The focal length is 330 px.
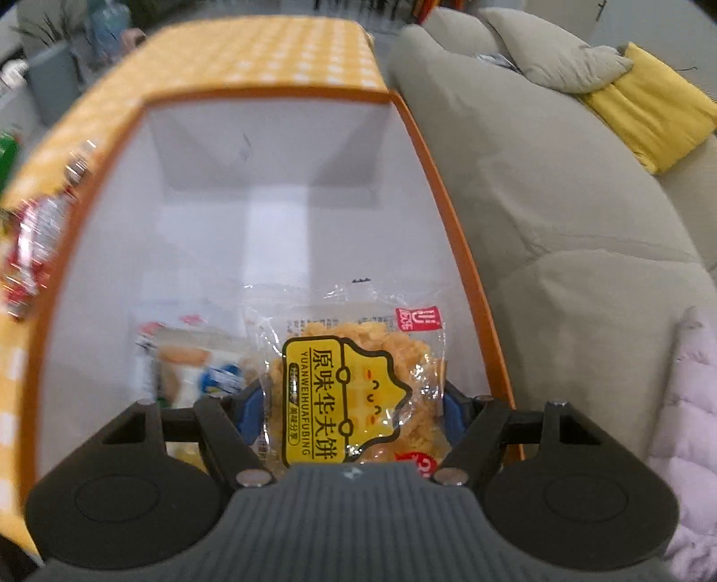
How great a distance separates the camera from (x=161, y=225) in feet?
0.859

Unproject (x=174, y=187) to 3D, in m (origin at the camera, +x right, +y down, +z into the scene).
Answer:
(-0.172, -0.109, 0.274)

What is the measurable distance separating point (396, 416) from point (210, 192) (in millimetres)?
275

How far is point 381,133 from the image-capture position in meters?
0.262

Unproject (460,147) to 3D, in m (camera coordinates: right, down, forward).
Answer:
(0.194, -0.285, 0.551)

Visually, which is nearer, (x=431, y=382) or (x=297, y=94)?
(x=431, y=382)

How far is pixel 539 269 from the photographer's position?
0.385 meters

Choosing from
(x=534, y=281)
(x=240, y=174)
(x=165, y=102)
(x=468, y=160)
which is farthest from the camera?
(x=468, y=160)

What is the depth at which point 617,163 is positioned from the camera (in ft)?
1.703

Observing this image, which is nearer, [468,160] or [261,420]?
[261,420]

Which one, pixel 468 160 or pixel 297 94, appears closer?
pixel 297 94

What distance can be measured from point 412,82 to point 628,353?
0.807m

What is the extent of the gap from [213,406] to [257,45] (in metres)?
0.721

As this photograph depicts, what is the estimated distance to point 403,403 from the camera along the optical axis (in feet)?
0.365

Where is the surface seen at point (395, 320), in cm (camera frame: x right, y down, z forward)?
(1.6, 0.7, 12.9)

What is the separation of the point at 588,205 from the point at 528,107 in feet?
0.981

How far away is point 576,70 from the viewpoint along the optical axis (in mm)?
616

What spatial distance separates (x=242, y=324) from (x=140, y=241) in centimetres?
10.7

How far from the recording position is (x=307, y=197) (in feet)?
0.997

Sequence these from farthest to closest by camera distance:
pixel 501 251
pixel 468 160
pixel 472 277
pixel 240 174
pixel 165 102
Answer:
1. pixel 468 160
2. pixel 501 251
3. pixel 240 174
4. pixel 165 102
5. pixel 472 277

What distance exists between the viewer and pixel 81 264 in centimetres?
13.6

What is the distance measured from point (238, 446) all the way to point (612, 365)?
39.8 cm

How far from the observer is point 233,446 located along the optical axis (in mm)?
67
